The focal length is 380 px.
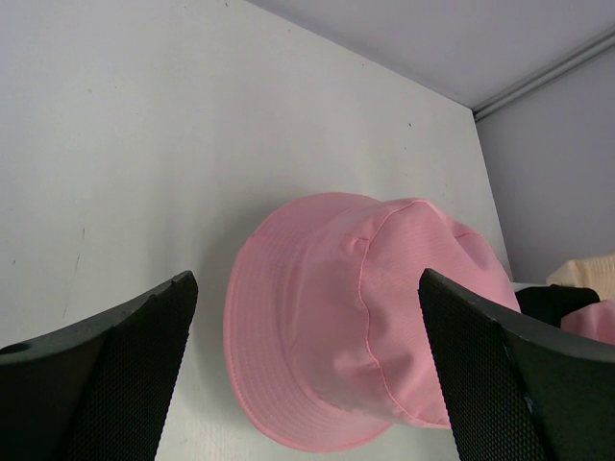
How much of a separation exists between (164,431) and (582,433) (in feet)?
1.164

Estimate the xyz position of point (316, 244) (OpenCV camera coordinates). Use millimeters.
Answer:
(5, 9, 303)

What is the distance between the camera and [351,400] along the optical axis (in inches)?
10.24

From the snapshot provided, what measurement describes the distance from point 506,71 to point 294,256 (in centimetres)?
75.3

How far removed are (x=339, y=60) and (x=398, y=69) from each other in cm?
16.2

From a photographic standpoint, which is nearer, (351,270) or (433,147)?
(351,270)

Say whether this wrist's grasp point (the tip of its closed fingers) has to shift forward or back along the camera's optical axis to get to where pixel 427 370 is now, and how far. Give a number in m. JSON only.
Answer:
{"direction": "forward", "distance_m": 0.085}

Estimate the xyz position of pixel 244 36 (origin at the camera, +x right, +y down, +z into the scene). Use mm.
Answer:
(-94, -279, 529)

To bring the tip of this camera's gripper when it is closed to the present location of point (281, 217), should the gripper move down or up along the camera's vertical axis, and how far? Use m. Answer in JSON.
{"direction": "up", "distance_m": 0.033}

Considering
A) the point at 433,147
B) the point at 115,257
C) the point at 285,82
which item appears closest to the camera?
the point at 115,257

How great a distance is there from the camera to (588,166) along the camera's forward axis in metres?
0.752

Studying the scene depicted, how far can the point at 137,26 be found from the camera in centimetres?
43.4

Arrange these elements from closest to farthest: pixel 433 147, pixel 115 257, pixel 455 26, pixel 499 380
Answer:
pixel 499 380
pixel 115 257
pixel 455 26
pixel 433 147

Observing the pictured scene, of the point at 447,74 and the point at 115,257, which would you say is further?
the point at 447,74

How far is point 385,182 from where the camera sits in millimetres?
621

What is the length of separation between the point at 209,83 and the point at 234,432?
0.404 metres

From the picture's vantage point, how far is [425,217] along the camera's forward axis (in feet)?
0.885

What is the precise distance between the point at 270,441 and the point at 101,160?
0.333m

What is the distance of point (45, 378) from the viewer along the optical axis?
6.5 cm

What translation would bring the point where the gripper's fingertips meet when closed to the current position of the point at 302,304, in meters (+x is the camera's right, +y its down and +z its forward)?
(-0.005, 0.036, 0.134)

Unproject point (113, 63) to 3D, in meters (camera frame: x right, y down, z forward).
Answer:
(-0.214, -0.185, 0.405)

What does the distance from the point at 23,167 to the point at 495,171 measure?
0.916m

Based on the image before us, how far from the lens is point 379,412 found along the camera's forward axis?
0.250 m

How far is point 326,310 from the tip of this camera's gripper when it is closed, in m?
0.122

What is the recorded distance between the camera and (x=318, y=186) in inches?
20.84

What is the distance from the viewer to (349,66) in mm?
656

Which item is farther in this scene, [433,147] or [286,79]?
[433,147]
